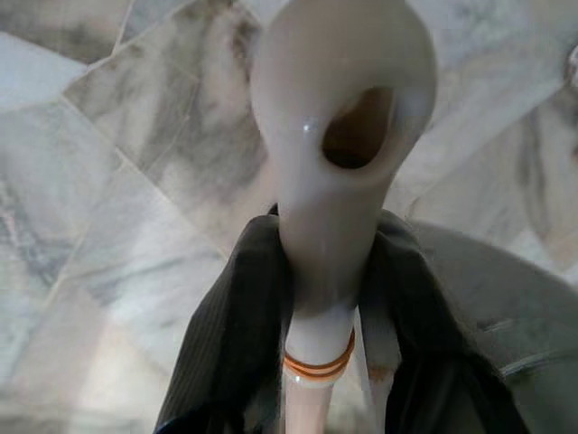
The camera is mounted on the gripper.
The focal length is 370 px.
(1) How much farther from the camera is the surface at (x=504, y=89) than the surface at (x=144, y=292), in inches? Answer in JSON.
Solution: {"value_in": 4.2}
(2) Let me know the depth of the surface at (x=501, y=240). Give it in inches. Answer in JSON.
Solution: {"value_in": 28.5}
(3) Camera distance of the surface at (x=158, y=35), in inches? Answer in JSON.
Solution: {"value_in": 23.7}
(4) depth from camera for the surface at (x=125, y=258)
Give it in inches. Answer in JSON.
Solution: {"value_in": 24.1}
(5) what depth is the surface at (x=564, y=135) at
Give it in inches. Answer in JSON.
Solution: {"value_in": 29.8}
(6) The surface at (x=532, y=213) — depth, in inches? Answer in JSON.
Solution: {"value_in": 29.1}
